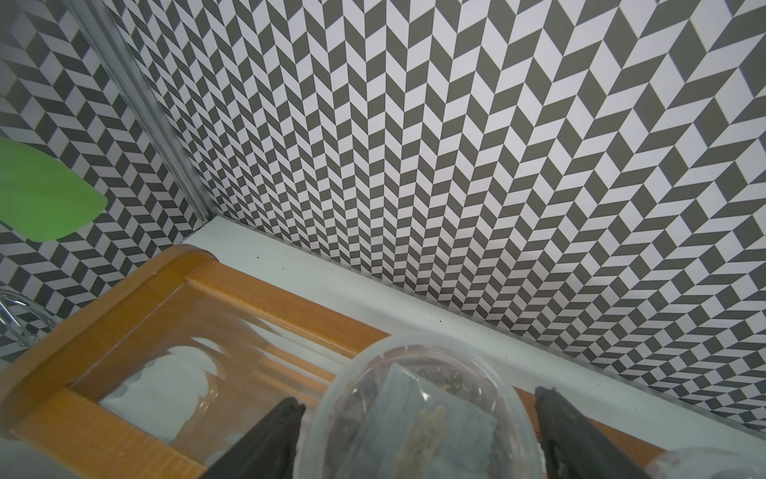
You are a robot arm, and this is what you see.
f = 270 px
1. whats the distance to the container @ (448, 424) from the gripper fingers
1.5 cm
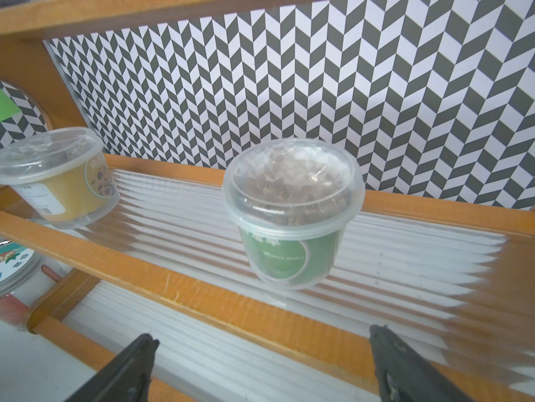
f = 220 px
2. whats the distance to the green-filled cup from the gripper fingers
6.9 cm
